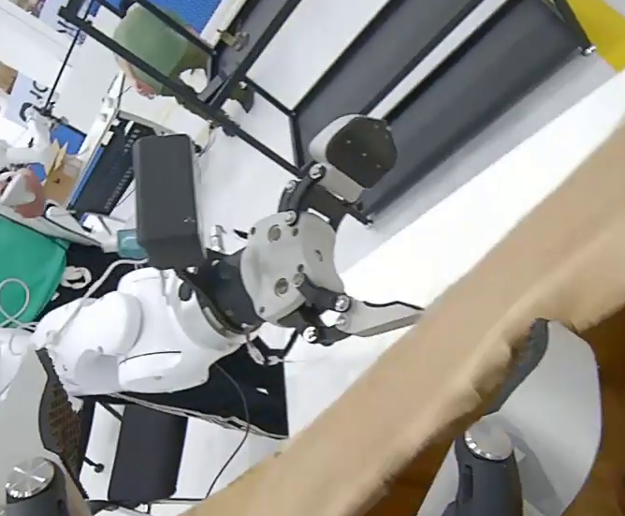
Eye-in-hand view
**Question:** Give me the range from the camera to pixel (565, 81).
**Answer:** 1311 mm

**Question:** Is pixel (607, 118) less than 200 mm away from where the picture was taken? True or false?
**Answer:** false

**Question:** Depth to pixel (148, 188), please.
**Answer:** 230 mm

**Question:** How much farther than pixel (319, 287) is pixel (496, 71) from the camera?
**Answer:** 1192 mm

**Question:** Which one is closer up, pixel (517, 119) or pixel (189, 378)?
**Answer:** pixel (189, 378)

